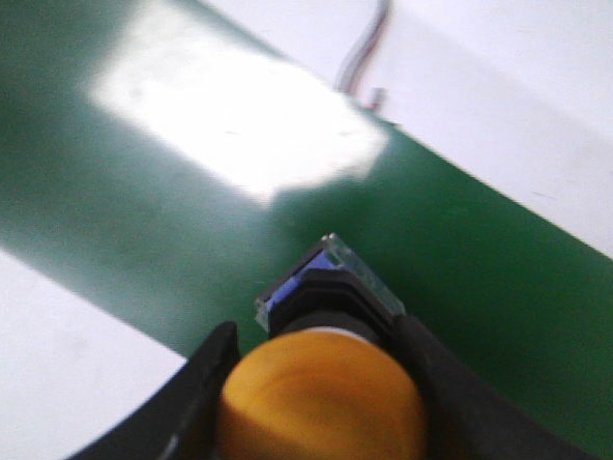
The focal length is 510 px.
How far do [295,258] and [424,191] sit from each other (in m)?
0.07

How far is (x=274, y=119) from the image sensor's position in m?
0.24

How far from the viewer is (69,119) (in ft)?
0.81

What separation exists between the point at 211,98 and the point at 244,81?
0.059 feet

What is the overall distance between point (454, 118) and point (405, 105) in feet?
0.10

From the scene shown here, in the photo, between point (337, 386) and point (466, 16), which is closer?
point (337, 386)

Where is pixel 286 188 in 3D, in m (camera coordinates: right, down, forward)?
(-0.010, -0.020, 0.247)

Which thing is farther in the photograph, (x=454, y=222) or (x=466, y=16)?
(x=466, y=16)

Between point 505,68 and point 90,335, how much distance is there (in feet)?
1.00

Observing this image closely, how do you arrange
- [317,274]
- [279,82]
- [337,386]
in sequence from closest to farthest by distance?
[337,386] → [317,274] → [279,82]

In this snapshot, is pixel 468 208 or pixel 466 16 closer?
pixel 468 208

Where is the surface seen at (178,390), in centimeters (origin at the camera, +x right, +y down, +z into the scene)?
(-2.1, 2.6, 8.5)

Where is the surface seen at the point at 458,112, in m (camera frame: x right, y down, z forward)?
(0.094, -0.073, 0.315)

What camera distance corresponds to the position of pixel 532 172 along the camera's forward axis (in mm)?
316

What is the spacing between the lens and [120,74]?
24.4cm

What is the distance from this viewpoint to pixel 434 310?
251mm

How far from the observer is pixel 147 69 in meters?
0.24

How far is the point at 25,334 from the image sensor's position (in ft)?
1.06

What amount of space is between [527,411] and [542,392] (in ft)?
0.04

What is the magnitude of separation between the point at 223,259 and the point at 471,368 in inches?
5.25

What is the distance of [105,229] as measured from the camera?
9.80 inches

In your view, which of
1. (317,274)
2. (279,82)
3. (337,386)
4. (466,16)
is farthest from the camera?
(466,16)

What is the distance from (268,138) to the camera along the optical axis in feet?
0.80
